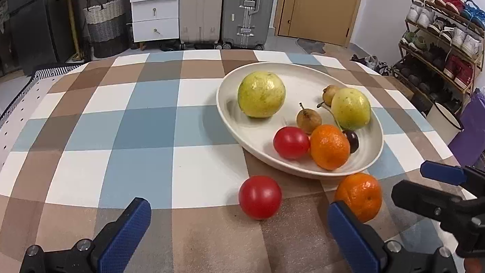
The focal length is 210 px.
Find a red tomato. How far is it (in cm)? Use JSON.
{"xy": [260, 195], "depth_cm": 13.7}
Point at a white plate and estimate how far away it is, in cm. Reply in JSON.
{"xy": [304, 83], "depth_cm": 29.2}
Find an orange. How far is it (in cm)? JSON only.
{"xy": [359, 190], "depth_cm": 13.5}
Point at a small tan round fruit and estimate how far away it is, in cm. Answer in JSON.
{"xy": [308, 119], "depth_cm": 20.8}
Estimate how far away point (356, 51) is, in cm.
195.7
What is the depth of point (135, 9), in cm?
113.4
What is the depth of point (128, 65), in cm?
30.4
